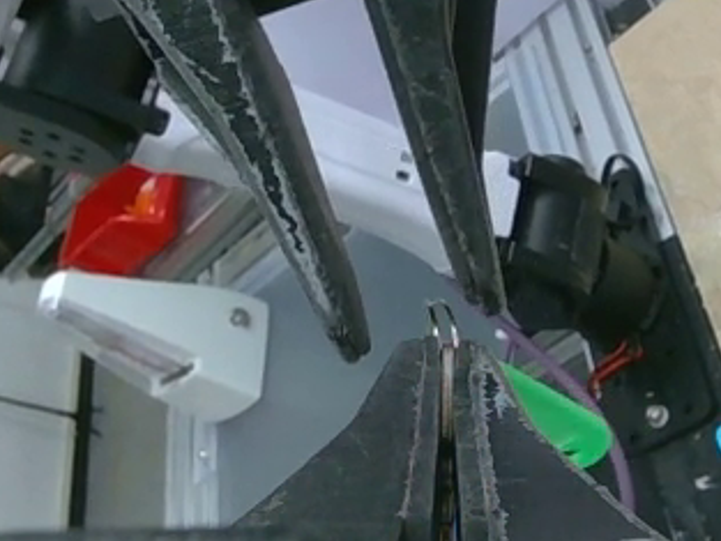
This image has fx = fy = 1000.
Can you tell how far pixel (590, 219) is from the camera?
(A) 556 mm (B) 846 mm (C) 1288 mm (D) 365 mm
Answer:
(A) 556 mm
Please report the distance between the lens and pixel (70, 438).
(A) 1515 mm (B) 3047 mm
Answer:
(B) 3047 mm
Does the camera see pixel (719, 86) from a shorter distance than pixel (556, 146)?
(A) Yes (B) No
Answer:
(A) Yes
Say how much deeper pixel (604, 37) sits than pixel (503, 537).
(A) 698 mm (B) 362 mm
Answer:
(A) 698 mm
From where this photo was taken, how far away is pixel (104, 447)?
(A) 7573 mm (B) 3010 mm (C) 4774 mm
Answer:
(B) 3010 mm
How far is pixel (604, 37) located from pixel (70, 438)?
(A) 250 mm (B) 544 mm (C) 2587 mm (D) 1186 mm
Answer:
(C) 2587 mm
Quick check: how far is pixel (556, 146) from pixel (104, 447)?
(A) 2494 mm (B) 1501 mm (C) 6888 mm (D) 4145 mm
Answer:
(A) 2494 mm
